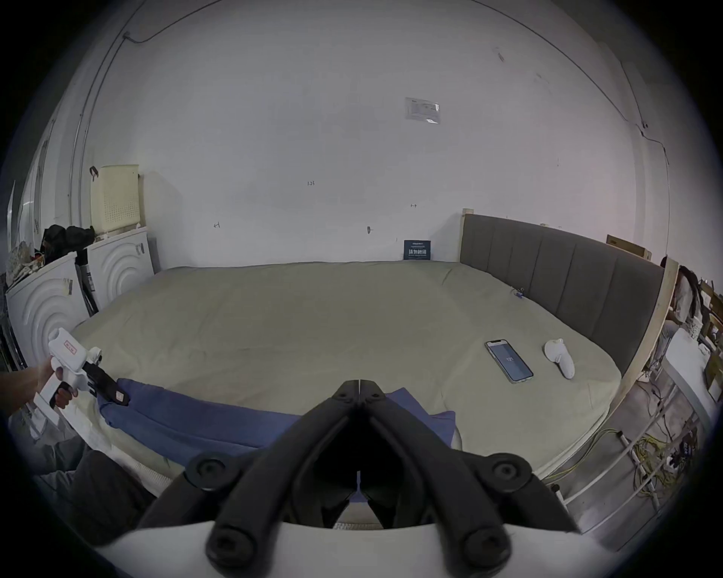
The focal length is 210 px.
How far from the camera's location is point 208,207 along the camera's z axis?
108.4 centimetres

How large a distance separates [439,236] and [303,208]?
856mm

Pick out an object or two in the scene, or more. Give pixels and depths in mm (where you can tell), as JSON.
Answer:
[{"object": "white controller", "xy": [559, 357]}, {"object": "phone", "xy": [508, 360], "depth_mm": 415}, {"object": "grey headboard", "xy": [567, 282]}]

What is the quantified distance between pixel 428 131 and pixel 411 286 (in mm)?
997

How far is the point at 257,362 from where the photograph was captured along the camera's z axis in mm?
419

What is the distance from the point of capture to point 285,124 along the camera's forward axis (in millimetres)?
959

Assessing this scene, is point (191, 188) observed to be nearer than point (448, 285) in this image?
No

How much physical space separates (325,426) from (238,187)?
4.629 feet

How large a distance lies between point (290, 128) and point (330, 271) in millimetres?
894

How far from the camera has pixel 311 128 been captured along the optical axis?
3.245 ft

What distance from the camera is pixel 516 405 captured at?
0.301 m

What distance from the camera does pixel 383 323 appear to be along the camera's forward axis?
587 millimetres

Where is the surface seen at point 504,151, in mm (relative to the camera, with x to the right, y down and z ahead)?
(1014, -978, 1090)

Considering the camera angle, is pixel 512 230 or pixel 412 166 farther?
pixel 412 166

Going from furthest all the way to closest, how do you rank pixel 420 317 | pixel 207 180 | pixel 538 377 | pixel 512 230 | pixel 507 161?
pixel 507 161
pixel 207 180
pixel 512 230
pixel 420 317
pixel 538 377

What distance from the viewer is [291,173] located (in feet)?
3.540

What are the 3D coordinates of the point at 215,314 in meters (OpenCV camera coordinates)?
(-0.478, 0.082, 0.591)

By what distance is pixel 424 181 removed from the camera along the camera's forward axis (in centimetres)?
116.0
